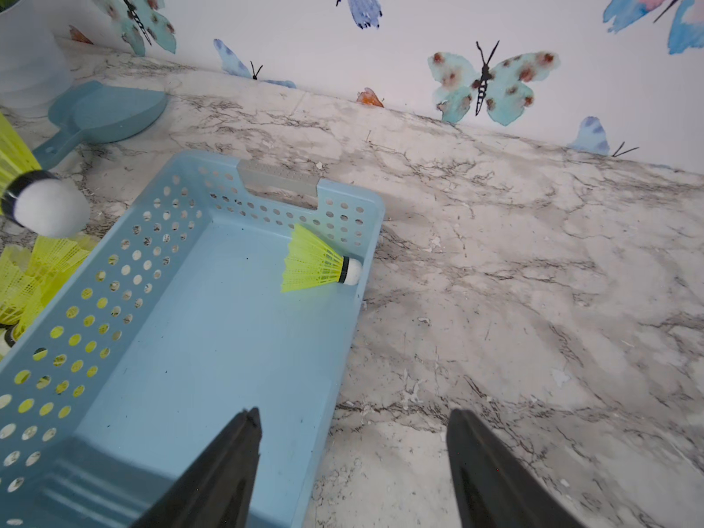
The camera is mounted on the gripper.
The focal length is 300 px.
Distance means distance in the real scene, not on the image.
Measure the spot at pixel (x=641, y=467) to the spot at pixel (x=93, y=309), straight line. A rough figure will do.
18 in
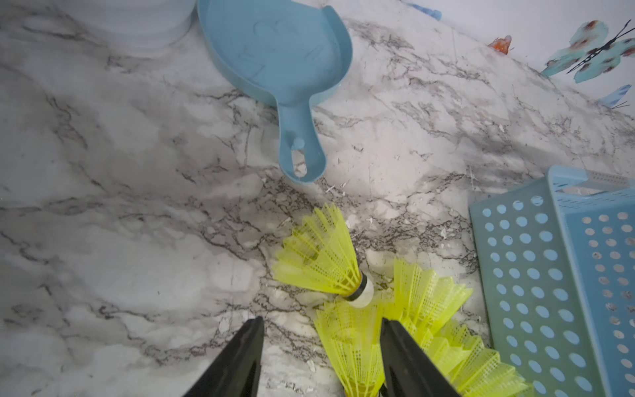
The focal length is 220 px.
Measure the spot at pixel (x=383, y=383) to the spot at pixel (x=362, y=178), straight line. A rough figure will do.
6 in
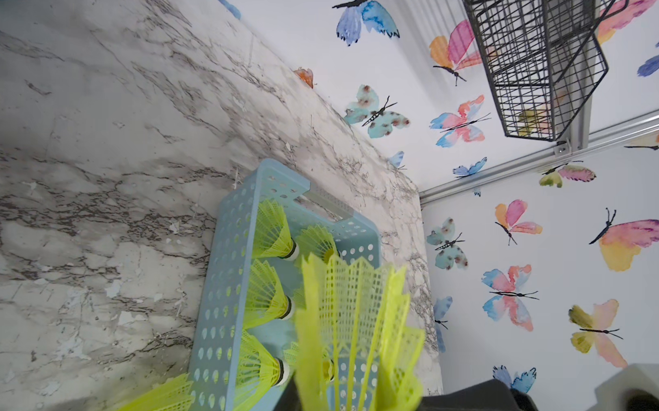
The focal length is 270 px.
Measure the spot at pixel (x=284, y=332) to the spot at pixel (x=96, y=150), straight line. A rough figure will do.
10 in
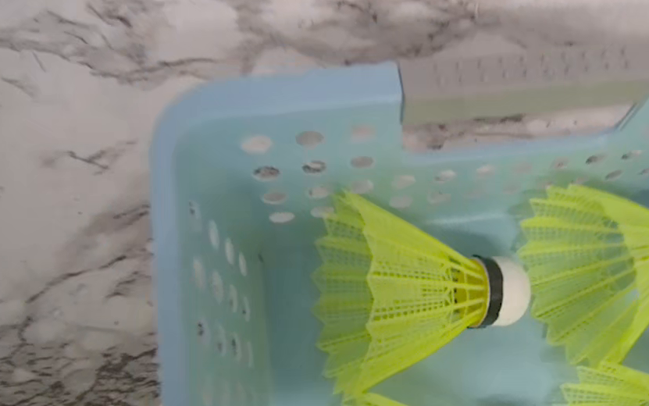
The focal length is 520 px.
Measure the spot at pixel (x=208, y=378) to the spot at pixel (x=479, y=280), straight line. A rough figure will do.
4 in
